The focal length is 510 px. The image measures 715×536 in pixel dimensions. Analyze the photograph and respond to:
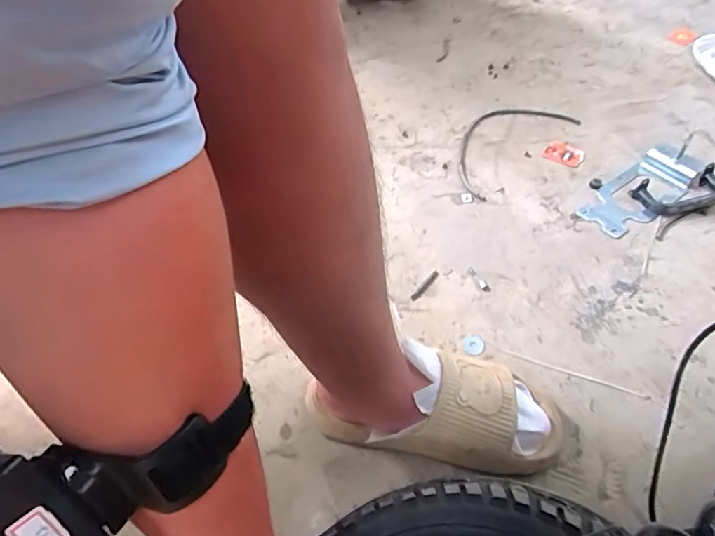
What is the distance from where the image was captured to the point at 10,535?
203 mm

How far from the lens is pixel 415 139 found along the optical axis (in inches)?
38.08

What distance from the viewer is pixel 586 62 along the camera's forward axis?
43.72 inches

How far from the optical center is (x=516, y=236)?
78.1cm

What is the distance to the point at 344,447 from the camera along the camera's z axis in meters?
0.570

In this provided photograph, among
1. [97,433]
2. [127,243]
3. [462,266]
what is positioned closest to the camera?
[127,243]

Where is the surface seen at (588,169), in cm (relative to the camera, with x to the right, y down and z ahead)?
(40.9, -17.5, 87.8)

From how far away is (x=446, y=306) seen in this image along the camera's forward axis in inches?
27.84

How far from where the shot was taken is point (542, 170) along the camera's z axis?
2.900 feet

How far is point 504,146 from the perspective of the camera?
94.3 centimetres

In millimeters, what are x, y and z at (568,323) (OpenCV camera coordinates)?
(287, 75, 679)

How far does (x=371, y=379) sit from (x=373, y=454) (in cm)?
14.1

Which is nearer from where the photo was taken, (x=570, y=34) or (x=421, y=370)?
(x=421, y=370)

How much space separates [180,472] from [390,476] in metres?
0.364

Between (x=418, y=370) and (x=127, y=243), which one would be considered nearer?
(x=127, y=243)

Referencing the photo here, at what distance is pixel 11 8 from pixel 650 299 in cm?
75.7

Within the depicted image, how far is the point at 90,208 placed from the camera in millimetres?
187

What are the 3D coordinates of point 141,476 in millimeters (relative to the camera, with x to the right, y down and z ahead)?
(-90, 87, 225)

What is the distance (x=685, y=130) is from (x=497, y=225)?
1.486 feet

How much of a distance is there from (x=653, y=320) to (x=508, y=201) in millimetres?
288

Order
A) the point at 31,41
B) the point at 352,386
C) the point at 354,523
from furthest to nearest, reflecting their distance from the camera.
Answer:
the point at 352,386 > the point at 354,523 > the point at 31,41

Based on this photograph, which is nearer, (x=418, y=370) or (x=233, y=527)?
(x=233, y=527)

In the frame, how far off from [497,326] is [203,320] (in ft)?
1.707
